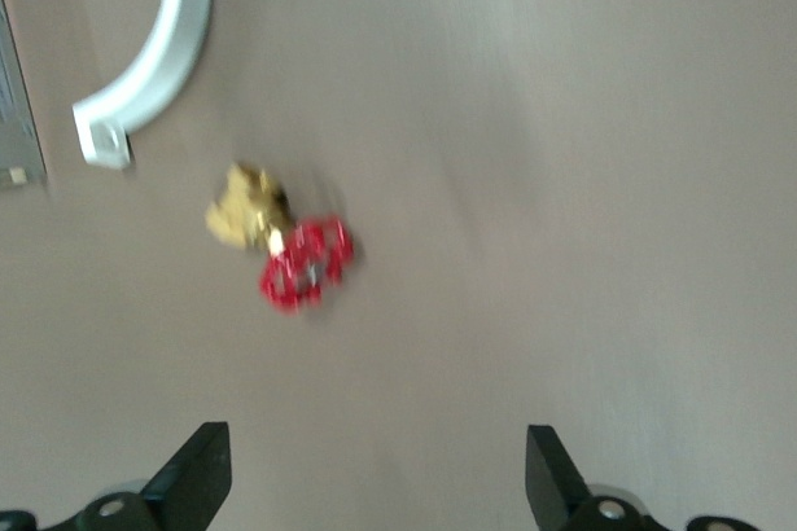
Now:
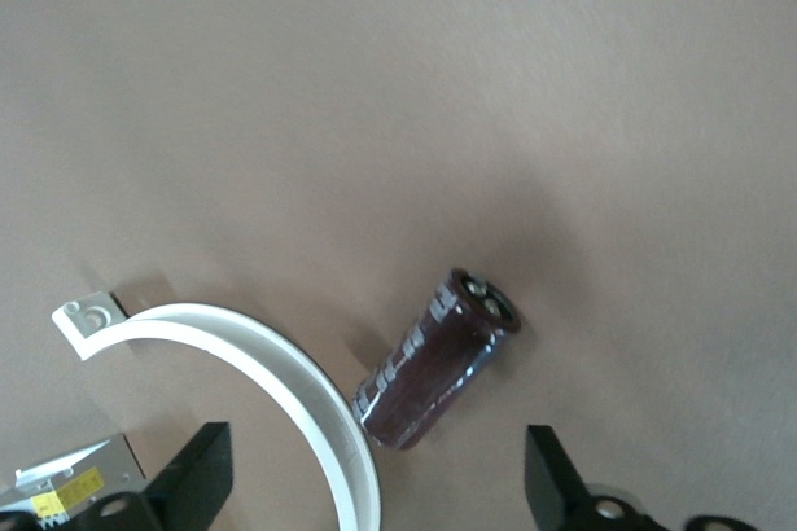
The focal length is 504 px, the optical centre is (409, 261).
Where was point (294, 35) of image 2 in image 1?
out of view
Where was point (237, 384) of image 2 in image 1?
out of view
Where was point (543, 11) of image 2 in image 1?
out of view
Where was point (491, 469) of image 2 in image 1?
out of view
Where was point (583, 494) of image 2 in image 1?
on the gripper
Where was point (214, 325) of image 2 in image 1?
out of view
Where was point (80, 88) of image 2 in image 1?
out of view
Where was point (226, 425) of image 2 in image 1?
on the gripper
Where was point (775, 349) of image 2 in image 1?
out of view
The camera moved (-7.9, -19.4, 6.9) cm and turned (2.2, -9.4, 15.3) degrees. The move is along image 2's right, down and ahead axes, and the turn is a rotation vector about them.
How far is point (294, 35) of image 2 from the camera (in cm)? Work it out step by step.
Match in image 1: out of view, so can't triangulate
Estimated depth ≈ 18.0 cm
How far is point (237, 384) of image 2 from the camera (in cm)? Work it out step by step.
Match in image 1: out of view, so can't triangulate
Estimated depth ≈ 22.2 cm
